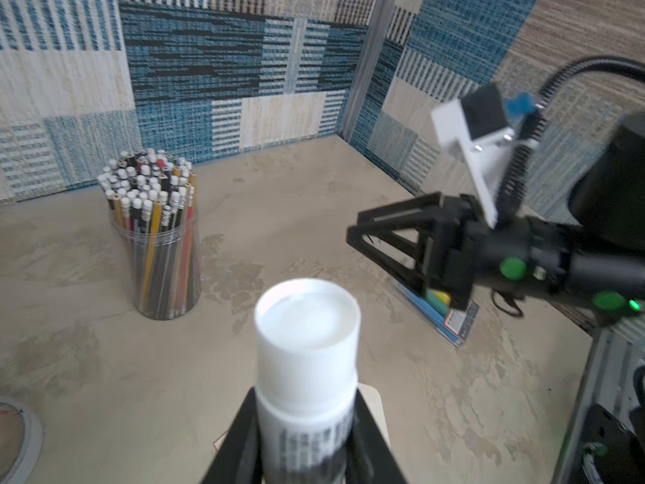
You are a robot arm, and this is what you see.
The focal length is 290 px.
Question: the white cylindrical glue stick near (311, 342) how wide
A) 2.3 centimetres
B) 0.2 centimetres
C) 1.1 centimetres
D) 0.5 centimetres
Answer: A)

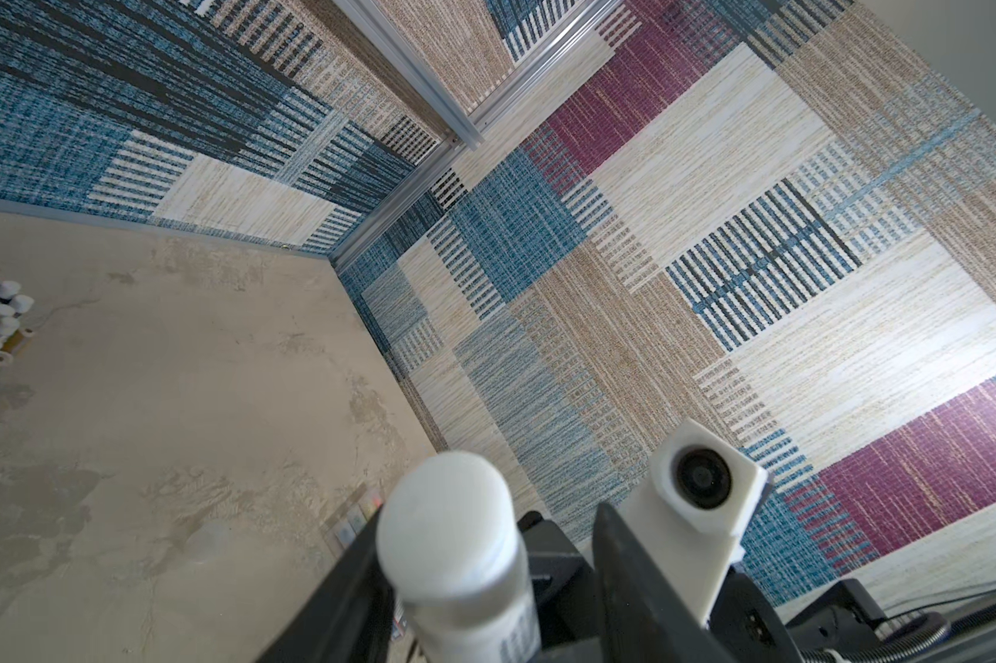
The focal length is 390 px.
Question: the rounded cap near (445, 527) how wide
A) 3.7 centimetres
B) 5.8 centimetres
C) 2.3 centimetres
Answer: C)

